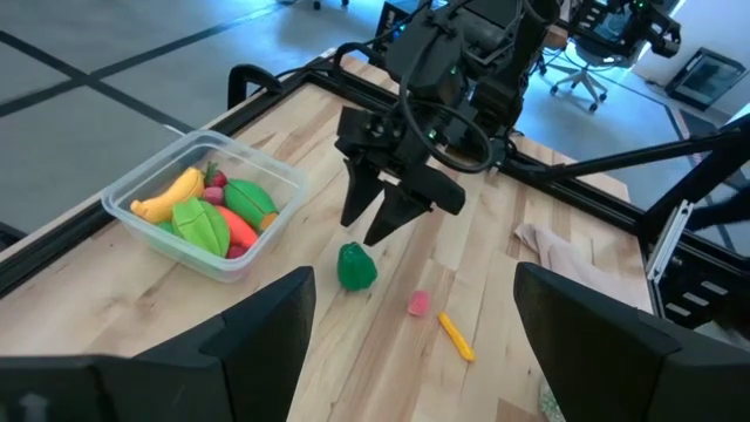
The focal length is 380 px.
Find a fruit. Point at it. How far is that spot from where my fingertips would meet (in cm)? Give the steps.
Where the fingertips would meet: pixel (413, 281), depth ≈ 11.0 cm
Fruit: pixel (199, 223), depth ≈ 39.5 cm
Ahead = object depth - fingertip depth = 39.5 - 11.0 = 28.5 cm
Right of the fingertips ≈ -19.6 cm
Down from the fingertips ≈ -1.1 cm
Distance = √(ahead² + right² + down²) = √(28.5² + (-19.6)² + (-1.1)²) = 34.6 cm
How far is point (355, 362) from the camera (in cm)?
41.0
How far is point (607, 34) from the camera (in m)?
2.114
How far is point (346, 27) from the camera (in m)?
3.313
